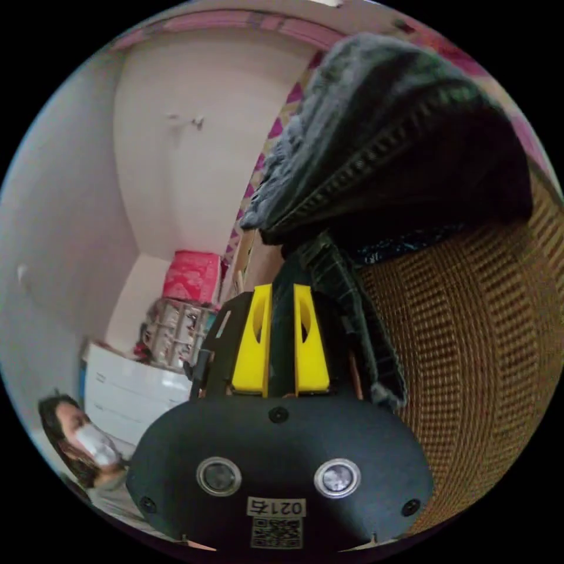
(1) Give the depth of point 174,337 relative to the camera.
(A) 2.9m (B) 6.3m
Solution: A
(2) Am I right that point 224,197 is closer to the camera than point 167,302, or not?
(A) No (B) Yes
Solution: B
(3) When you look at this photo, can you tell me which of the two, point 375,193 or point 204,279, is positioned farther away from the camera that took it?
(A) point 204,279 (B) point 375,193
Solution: A
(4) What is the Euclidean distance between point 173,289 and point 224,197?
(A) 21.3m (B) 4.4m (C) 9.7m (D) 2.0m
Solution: D
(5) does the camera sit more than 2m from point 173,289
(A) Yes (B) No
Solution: A
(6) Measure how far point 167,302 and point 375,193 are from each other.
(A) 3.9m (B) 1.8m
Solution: A
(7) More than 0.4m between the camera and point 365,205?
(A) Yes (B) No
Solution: B
